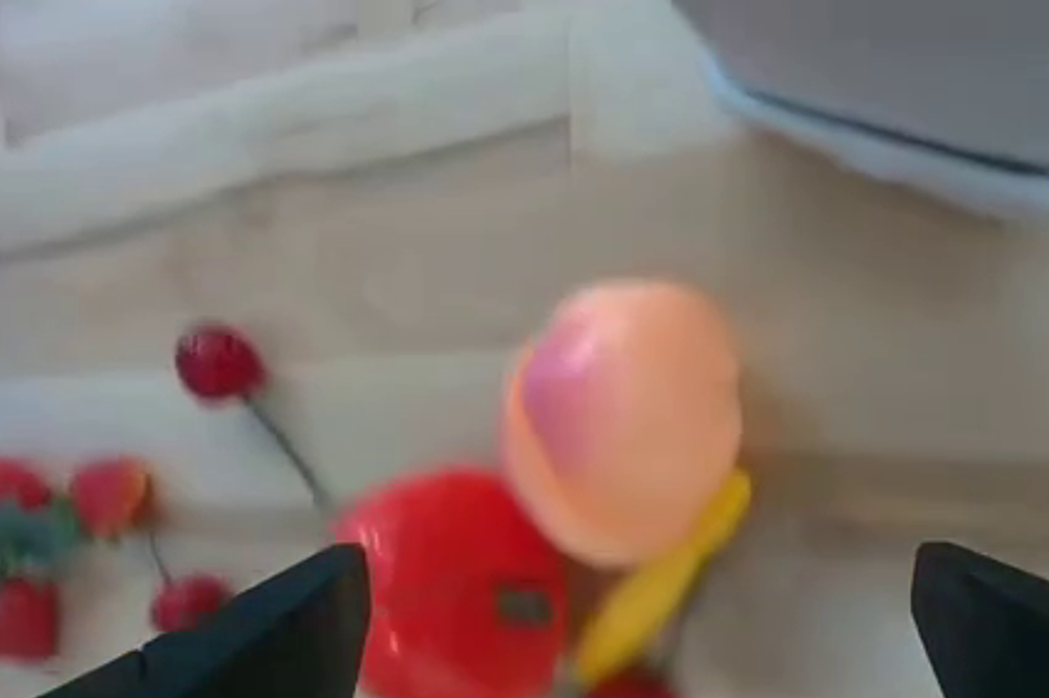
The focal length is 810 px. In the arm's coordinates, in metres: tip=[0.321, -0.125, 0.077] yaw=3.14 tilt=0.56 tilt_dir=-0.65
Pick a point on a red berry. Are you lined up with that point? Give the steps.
Red berry: pixel (223, 373)
Spot straight below the gripper: (800, 508)
Gap right in the image ≈ -0.161 m
Gap up in the image ≈ 0.033 m
Image right, in the arm's axes = (cos(yaw), sin(yaw)) = (cos(3.14), sin(3.14)) = (-1.000, 0.002)
Image up, in the arm's axes = (-sin(yaw), cos(yaw)) = (-0.002, -1.000)
Move = gap right · image right + gap up · image up = -0.161 · (-1.000, 0.002) + 0.033 · (-0.002, -1.000) = (0.161, -0.033) m
Target = tip + move = (0.321, -0.125) + (0.161, -0.033) = (0.482, -0.158) m
Distance to move = √(0.161² + (-0.033)²) = 0.164 m
Lined up (within 0.02 m)? 0.164 ≥ 0.02, so no
